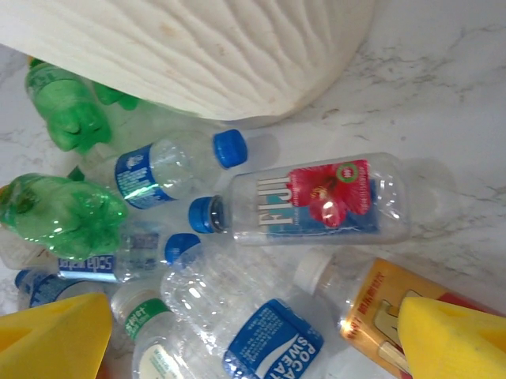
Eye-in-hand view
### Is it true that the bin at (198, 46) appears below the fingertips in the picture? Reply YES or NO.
NO

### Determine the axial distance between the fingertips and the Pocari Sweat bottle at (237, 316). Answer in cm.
10.3 cm

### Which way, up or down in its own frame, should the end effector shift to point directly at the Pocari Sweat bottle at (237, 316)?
down

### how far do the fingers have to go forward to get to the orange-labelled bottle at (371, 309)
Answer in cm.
6.2 cm

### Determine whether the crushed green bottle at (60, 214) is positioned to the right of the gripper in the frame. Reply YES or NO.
NO

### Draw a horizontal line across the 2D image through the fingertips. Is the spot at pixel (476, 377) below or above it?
below

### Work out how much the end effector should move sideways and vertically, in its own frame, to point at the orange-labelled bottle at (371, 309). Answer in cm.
right by 6.6 cm / down by 6.1 cm

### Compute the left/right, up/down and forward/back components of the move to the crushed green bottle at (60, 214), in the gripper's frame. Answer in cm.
left by 14.2 cm / down by 3.7 cm / forward by 12.6 cm

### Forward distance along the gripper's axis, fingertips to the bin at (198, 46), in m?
0.096 m

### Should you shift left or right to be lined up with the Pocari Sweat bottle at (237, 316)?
left

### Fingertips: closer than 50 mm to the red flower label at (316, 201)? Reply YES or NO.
NO

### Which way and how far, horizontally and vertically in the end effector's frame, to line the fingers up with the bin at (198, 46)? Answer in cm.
left by 2.8 cm / up by 7.3 cm

